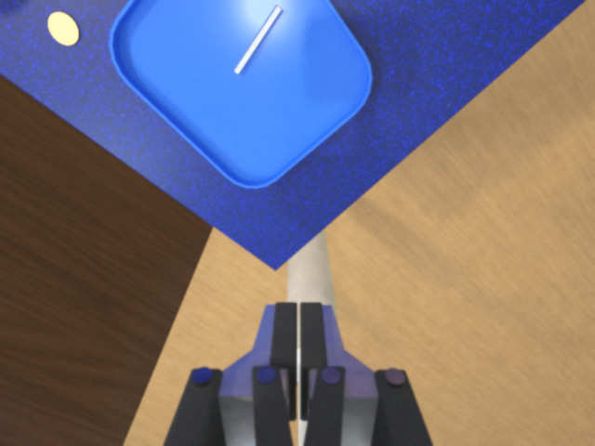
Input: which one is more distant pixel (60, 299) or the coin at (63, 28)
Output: pixel (60, 299)
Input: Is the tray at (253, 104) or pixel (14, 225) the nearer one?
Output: the tray at (253, 104)
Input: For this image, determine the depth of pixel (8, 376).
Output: 45.0 cm
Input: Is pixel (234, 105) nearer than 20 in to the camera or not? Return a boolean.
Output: true
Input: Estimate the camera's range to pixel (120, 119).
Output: 33.3 cm
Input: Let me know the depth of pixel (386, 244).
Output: 140.4 cm
